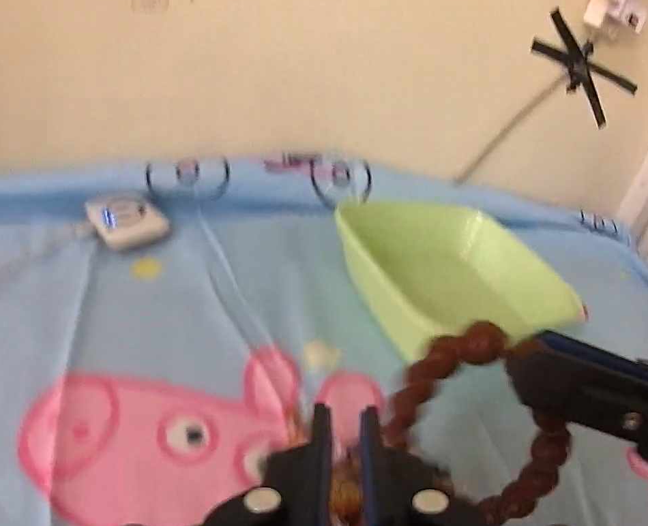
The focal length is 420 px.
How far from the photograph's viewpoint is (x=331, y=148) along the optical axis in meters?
0.452

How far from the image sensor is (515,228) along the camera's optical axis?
0.520 m

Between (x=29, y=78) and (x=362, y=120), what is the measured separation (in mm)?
352

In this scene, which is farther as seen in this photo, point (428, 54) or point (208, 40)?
point (428, 54)

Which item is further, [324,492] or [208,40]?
[208,40]

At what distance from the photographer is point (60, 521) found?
5.74 inches

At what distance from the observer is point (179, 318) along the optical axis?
0.280 m

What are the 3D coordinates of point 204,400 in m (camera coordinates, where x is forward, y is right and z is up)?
(0.228, -0.070, -0.078)

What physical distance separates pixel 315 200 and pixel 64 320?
268mm

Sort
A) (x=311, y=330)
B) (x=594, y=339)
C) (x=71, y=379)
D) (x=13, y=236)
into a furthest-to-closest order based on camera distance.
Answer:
1. (x=594, y=339)
2. (x=13, y=236)
3. (x=311, y=330)
4. (x=71, y=379)

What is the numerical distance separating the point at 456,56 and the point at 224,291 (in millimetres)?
355

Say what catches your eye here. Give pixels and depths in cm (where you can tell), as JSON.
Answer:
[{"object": "white charger", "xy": [127, 220], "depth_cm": 35.1}, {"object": "blue Peppa Pig blanket", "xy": [78, 341], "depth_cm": 24.3}, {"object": "bracelet", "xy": [473, 348]}]

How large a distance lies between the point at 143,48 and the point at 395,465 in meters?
0.402

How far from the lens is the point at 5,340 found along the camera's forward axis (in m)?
0.227

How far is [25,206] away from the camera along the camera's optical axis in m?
0.343

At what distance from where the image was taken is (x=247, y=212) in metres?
0.414

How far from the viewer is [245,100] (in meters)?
0.396

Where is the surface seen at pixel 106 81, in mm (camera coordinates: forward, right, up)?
(341, -207, 181)
